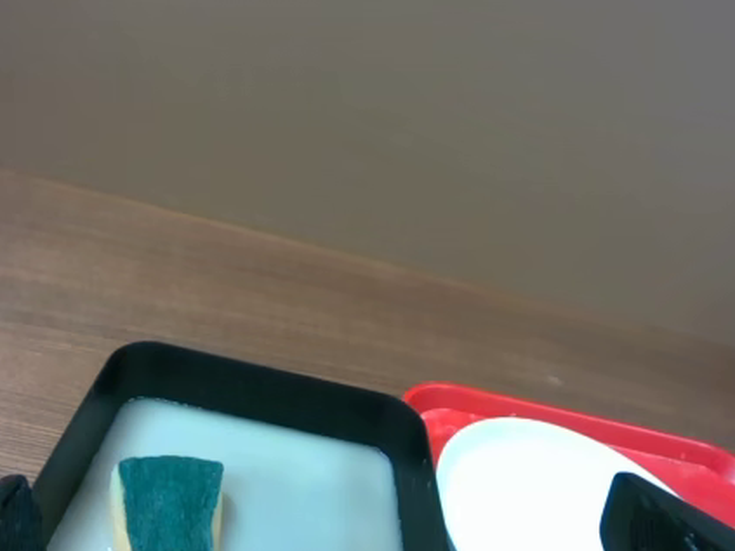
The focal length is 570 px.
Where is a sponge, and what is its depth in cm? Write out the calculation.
Location: (165, 489)
Endpoints: (116, 537), (218, 535)
Size in pixels = sqrt((218 - 116)^2 + (537 - 535)^2) = 102 px
Physical size ≈ 4.5 cm
Distance = focal length * physical size / size in pixels = 570 * 4.5 / 102 = 25.1 cm
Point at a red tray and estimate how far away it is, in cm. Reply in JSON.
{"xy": [721, 485], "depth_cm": 42.8}
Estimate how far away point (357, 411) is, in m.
0.352
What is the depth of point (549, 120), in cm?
55.1
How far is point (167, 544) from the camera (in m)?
0.238
